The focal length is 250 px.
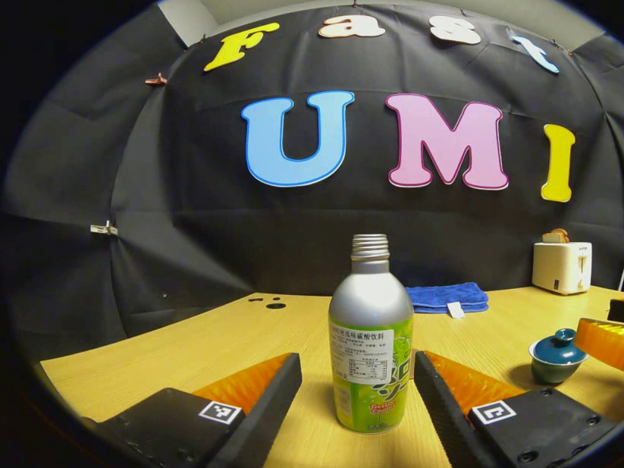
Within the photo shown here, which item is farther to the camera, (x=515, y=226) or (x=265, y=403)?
(x=515, y=226)

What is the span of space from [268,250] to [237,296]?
0.715ft

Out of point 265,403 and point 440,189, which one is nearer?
point 265,403

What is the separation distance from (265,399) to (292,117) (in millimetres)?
708

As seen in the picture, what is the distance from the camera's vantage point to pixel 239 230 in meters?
0.71

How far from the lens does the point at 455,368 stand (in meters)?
0.09

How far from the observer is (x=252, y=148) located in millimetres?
657

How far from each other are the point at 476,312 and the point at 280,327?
1.501ft

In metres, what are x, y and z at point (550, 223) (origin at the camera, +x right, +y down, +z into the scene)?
(0.773, -0.054, 0.508)

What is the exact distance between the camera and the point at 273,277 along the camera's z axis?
725 millimetres

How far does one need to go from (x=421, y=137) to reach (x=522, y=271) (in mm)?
597

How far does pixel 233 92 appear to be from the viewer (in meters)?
0.64

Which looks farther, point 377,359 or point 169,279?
point 169,279

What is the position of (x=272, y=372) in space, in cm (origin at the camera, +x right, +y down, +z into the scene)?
(-2.5, 8.5, 11.2)

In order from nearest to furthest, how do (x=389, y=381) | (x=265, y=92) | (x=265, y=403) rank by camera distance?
(x=265, y=403) < (x=389, y=381) < (x=265, y=92)

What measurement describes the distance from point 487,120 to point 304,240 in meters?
0.68

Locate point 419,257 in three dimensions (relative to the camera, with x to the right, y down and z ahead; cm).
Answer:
(29.8, 7.4, 62.1)

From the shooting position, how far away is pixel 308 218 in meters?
0.67

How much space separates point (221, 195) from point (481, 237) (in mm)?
791

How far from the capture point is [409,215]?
1.990 ft

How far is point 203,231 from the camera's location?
2.410 feet

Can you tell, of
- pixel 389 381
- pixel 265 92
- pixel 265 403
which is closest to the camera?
pixel 265 403

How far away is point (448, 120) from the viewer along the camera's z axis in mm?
525
